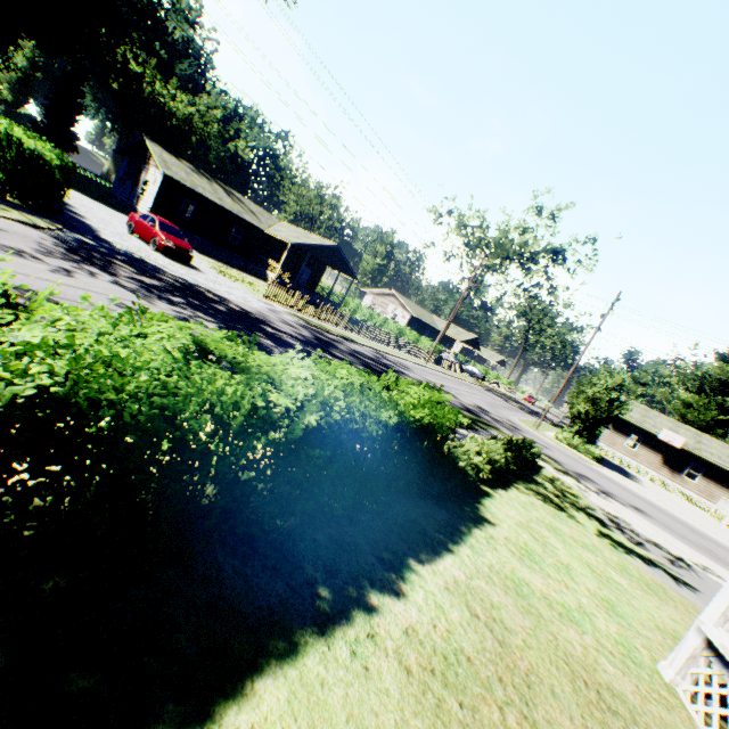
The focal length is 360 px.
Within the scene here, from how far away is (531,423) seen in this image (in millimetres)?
31891

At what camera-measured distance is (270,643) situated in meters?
2.88

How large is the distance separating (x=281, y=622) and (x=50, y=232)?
14515mm

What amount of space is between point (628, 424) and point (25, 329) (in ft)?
150

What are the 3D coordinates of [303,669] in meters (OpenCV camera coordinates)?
(-0.47, 2.35, 2.81)

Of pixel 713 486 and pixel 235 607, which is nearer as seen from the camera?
pixel 235 607

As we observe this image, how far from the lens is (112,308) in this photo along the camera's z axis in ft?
26.9

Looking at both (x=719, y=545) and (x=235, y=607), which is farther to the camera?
(x=719, y=545)

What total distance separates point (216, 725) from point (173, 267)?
1863 cm

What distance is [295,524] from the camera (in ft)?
14.3

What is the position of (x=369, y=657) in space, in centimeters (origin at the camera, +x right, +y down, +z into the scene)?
(4, 256, 318)

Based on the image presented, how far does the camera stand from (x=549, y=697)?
3.75 meters

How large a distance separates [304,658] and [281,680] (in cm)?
27

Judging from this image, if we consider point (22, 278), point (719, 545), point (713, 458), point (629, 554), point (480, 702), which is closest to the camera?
point (480, 702)

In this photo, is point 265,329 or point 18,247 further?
point 265,329

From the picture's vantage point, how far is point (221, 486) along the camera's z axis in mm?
3049

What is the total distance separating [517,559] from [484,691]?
327 centimetres

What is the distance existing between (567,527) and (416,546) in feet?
20.8

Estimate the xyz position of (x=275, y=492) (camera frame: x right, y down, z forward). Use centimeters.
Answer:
(-87, 125, 356)

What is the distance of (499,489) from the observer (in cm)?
962

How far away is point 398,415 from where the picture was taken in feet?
15.8

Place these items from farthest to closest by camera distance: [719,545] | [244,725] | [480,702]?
[719,545]
[480,702]
[244,725]

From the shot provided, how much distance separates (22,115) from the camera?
241ft
